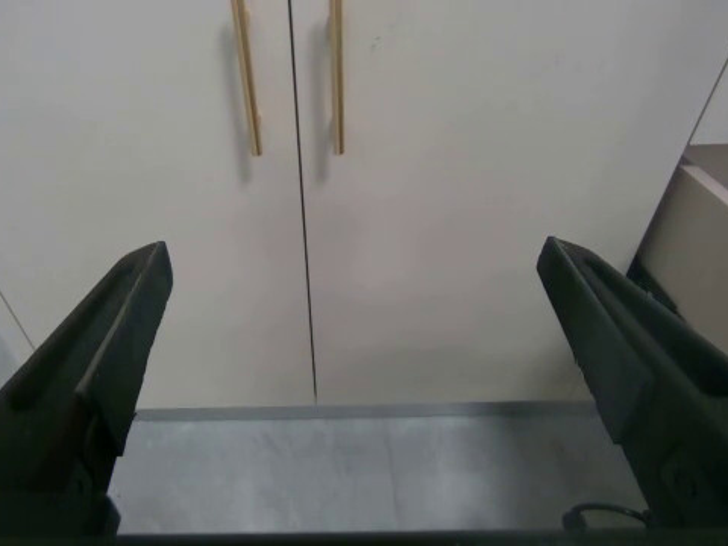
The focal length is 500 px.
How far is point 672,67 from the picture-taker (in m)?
0.499

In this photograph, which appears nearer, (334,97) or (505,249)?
(334,97)

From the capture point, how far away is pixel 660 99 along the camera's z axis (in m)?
0.519

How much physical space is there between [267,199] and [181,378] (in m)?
0.361

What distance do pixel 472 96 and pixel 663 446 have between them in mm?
465

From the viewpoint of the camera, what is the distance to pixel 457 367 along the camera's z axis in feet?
2.562

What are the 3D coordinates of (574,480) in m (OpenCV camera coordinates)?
(0.350, 0.347, 0.852)

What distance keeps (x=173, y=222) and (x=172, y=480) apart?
1.608 feet

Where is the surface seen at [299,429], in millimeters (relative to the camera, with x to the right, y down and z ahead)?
(-117, 282, 882)

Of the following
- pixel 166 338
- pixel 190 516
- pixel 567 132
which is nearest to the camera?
pixel 567 132

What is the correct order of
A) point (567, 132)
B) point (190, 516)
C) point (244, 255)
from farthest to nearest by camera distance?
point (190, 516) > point (244, 255) > point (567, 132)

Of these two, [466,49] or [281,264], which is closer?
[466,49]

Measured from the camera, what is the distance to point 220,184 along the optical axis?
0.538 metres

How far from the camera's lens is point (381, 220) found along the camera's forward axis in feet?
1.932

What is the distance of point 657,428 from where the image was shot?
0.285 feet

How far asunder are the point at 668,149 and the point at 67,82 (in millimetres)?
619

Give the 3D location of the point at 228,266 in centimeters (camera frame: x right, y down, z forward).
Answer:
(-17.2, -0.9, 61.3)

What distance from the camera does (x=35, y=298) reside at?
61.6 cm

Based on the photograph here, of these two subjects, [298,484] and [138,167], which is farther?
[298,484]

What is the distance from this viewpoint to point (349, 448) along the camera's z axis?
0.863 meters

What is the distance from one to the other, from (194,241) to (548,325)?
0.498 m

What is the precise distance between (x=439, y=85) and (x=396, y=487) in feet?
2.076

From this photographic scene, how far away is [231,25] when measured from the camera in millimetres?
433
